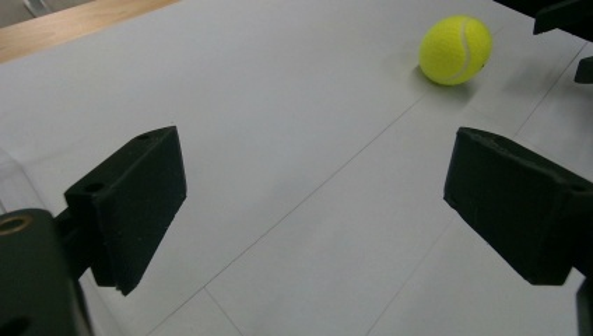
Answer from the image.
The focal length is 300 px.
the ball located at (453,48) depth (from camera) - 28.5 cm
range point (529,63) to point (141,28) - 46.7 cm
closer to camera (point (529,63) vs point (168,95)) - Point (168,95)
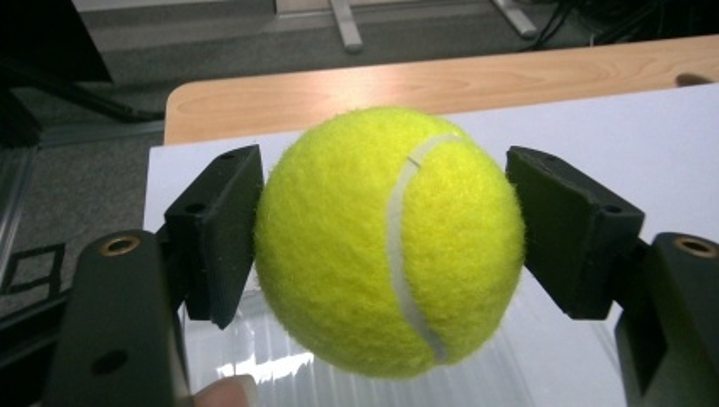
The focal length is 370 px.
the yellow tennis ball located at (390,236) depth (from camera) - 6.1 cm
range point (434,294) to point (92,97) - 134.0 cm
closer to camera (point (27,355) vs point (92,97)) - Point (27,355)
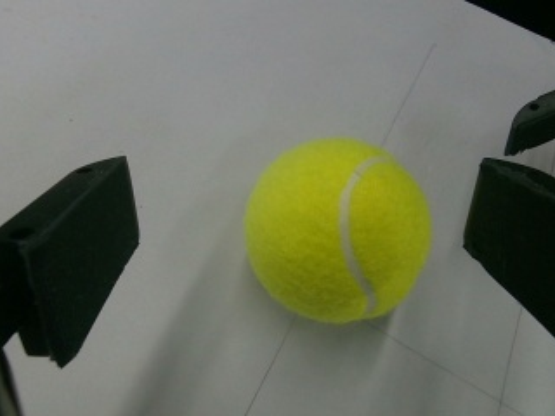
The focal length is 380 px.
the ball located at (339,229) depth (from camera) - 10.9 cm
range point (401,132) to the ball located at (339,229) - 12.4 cm
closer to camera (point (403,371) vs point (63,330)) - Point (63,330)
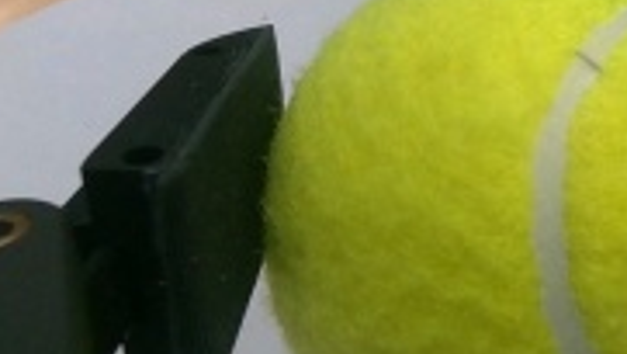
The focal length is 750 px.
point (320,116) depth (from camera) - 7.1 cm
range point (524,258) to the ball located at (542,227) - 0.3 cm
